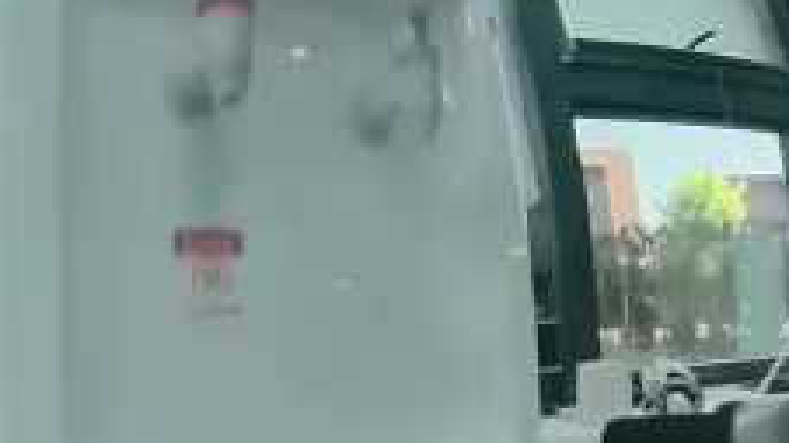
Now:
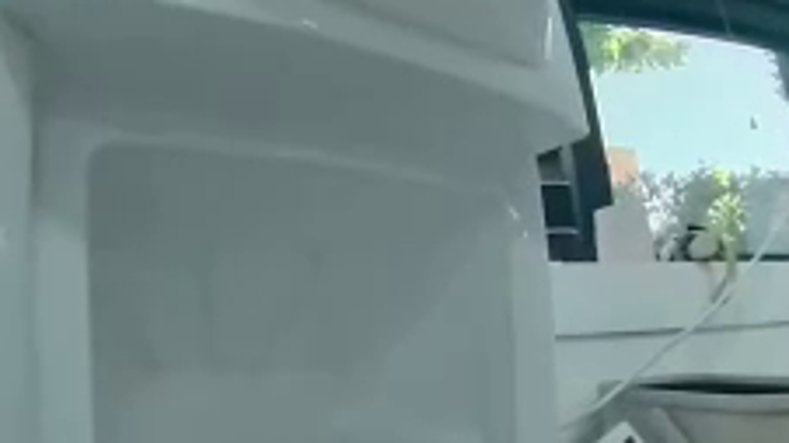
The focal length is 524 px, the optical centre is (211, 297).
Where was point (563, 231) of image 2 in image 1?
[550, 372]
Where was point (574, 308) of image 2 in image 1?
out of view
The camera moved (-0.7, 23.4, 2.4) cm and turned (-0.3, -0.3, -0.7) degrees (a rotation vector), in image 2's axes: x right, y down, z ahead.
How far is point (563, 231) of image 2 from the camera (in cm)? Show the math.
In image 1: (550, 372)
Lens distortion: too large to triangulate
Depth: about 78.3 cm
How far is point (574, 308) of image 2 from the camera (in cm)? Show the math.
In image 1: out of view, so can't triangulate
Depth: about 59.4 cm
